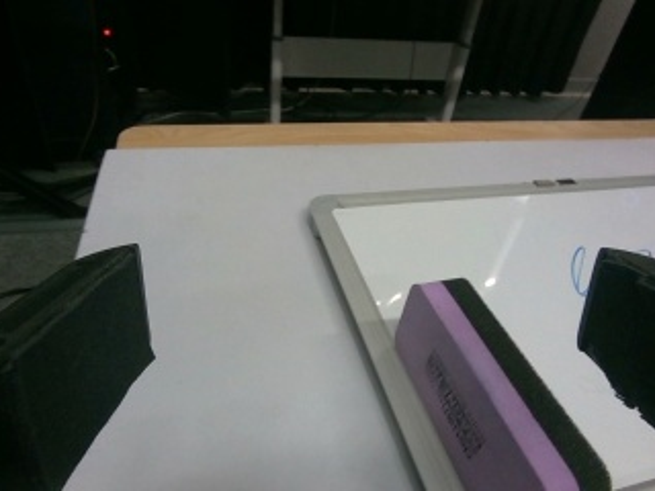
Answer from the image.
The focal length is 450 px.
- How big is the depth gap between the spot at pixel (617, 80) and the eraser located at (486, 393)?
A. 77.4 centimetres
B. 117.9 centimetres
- B.
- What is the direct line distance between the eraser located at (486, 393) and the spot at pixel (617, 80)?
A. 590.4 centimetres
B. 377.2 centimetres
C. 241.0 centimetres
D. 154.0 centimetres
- D.
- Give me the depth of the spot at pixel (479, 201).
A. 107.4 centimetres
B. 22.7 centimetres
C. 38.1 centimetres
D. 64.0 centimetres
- C.
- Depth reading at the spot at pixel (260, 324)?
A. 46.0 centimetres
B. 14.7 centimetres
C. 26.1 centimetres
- C.
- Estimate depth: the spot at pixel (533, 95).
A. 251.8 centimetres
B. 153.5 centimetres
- A.
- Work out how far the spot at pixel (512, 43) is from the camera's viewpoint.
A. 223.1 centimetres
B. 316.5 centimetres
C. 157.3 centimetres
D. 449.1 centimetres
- A.
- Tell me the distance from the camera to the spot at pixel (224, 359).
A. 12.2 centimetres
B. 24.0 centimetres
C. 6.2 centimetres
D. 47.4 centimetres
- B.
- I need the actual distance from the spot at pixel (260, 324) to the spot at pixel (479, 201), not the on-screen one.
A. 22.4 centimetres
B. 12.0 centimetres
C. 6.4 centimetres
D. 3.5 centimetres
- A.
